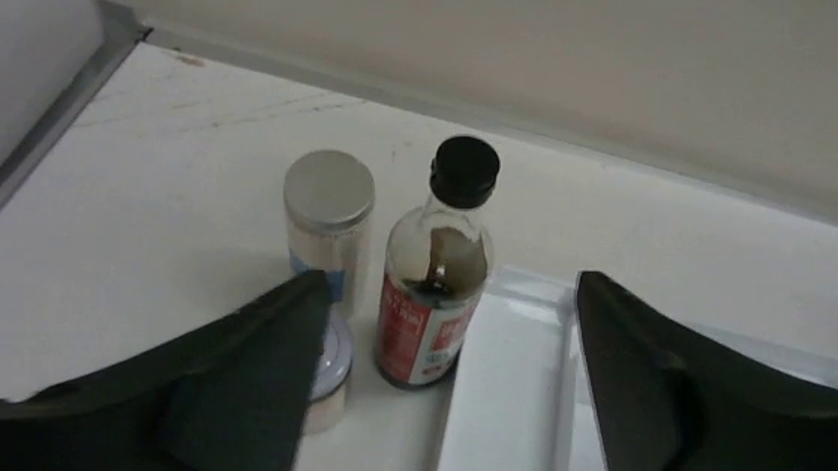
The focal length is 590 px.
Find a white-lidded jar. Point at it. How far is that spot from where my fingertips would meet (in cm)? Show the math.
Where the fingertips would meet: at (450, 285), depth ≈ 14.9 cm
White-lidded jar: at (327, 185), depth ≈ 37.4 cm
Forward = object depth - fingertip depth = 37.4 - 14.9 = 22.5 cm
Right of the fingertips ≈ -8.5 cm
Down from the fingertips ≈ -3.9 cm
Total distance = sqrt(forward^2 + right^2 + down^2) = sqrt(22.5^2 + (-8.5)^2 + (-3.9)^2) = 24.4 cm
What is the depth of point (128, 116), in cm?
55.7
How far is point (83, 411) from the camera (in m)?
0.060
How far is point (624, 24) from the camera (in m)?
0.542
